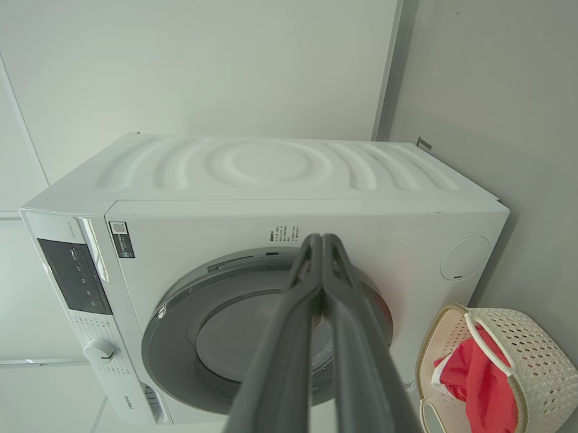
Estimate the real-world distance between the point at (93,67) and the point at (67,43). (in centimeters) 6.9 centimeters.
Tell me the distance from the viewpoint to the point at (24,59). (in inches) 27.7 inches.
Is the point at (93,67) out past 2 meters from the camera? No.
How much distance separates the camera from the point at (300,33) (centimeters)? 72.4 centimeters.
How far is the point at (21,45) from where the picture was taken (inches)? 27.1 inches.
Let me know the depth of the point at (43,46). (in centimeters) 69.5 centimeters.
